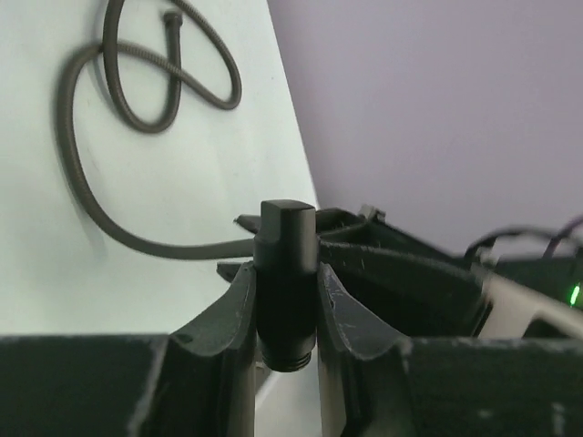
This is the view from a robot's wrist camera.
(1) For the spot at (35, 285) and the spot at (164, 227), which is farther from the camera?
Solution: The spot at (164, 227) is further.
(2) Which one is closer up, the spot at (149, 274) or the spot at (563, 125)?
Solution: The spot at (149, 274) is nearer.
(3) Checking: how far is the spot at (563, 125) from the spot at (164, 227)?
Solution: approx 27.7 inches
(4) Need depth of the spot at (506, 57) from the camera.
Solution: Somewhere near 25.4 inches.
